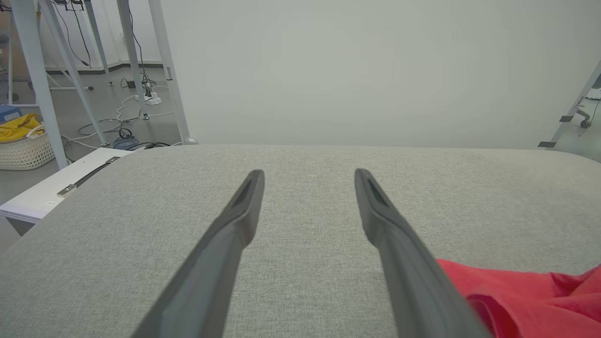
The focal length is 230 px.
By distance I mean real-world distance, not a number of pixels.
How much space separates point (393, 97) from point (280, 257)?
0.566 m

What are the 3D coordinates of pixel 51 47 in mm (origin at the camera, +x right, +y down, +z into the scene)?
(-2364, -1094, 2048)

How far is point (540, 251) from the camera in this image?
0.250 m

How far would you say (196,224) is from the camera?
0.895 ft

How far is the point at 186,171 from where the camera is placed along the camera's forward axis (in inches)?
14.51

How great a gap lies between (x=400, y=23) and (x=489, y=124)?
1.398ft

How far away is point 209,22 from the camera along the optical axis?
54.3 centimetres

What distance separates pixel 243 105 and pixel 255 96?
4.4 centimetres

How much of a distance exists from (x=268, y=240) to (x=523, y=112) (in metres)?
0.850

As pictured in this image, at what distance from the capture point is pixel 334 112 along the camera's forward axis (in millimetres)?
666

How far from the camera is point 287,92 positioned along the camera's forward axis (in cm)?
63.6

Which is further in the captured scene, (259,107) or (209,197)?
(259,107)

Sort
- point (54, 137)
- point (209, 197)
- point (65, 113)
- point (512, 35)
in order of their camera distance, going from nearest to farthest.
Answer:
1. point (209, 197)
2. point (512, 35)
3. point (54, 137)
4. point (65, 113)

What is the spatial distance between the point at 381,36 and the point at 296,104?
0.896 ft

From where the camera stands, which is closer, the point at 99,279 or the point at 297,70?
the point at 99,279

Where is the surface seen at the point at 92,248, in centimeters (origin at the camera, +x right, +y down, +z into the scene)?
(-22.9, 9.7, 24.5)

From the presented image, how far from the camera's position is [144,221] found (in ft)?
0.906

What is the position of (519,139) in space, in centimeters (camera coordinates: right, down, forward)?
(71.1, -7.0, 70.9)

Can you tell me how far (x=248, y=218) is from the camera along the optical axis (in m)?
0.080

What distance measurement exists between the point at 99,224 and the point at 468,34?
0.822 m

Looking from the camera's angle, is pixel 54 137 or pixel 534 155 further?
pixel 54 137

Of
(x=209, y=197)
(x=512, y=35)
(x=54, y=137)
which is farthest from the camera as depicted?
(x=54, y=137)

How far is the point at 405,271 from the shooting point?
62 mm
